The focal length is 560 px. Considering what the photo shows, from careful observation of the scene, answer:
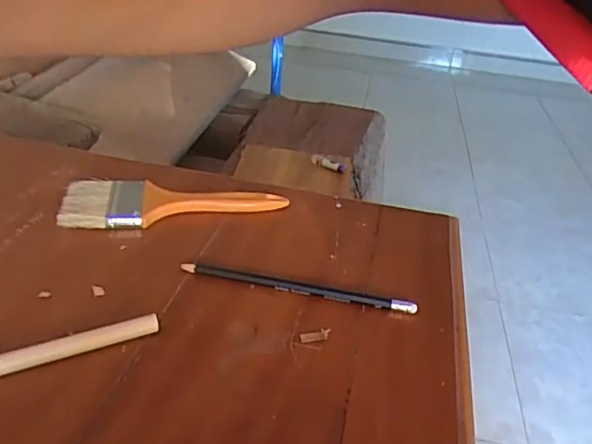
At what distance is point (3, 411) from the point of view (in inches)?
12.22

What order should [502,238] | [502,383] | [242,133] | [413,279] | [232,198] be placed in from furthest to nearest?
[502,238] > [242,133] > [502,383] > [232,198] > [413,279]

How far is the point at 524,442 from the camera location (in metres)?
1.146

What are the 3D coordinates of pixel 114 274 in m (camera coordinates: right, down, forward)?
(-0.134, 0.039, 0.417)

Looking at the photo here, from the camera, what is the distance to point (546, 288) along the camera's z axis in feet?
5.364

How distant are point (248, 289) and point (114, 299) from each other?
94 mm

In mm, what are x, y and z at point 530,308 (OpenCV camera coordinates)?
(661, 244, 1544)

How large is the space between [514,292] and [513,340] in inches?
9.35

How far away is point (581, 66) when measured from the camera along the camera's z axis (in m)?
0.225

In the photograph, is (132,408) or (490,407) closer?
(132,408)

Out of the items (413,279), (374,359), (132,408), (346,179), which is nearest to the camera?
(132,408)

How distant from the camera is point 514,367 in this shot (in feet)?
4.334

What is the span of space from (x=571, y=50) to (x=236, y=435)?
25.0 cm

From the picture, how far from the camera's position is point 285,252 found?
18.36 inches

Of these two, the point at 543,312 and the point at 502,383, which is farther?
the point at 543,312

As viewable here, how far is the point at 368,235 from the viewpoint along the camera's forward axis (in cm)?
49.4

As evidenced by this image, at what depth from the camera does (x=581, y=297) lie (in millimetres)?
1593

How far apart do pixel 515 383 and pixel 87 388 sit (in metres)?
1.174

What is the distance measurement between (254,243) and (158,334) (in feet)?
0.435

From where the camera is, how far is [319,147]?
4.563 ft

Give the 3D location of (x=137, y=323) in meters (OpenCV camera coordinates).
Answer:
(-0.102, 0.065, 0.362)

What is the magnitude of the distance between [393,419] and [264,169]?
916mm

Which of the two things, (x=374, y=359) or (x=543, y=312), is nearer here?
(x=374, y=359)
